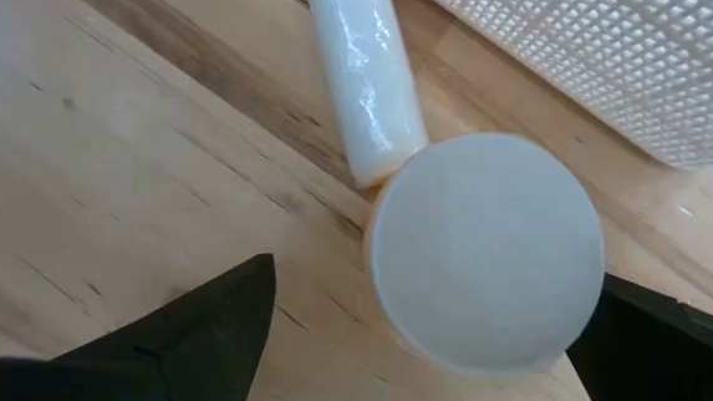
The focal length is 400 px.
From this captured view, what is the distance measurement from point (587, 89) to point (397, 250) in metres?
0.100

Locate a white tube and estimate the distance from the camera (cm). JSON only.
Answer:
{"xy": [358, 76], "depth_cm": 12.2}

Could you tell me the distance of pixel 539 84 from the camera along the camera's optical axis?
0.479 ft

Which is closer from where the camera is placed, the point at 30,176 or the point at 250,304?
the point at 250,304

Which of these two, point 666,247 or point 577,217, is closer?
point 577,217

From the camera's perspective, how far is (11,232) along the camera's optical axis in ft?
0.434

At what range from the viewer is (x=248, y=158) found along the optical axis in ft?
0.454

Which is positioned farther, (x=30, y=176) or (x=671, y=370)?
(x=30, y=176)

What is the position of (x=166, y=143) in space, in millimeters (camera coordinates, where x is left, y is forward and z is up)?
(63, 137, 19)

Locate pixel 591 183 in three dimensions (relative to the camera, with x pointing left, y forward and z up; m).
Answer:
(-0.086, 0.143, 0.006)

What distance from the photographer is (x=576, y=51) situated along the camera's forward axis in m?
0.117

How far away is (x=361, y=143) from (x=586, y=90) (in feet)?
0.256

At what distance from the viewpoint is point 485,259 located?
7.3 centimetres

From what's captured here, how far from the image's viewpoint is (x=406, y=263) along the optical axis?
72 mm

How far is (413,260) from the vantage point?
0.238 feet

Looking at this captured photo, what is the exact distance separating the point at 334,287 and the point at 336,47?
7.7cm

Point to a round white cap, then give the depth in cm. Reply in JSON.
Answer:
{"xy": [488, 255], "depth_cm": 7.3}

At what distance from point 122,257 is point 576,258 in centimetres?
13.1

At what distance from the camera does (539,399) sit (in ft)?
0.442
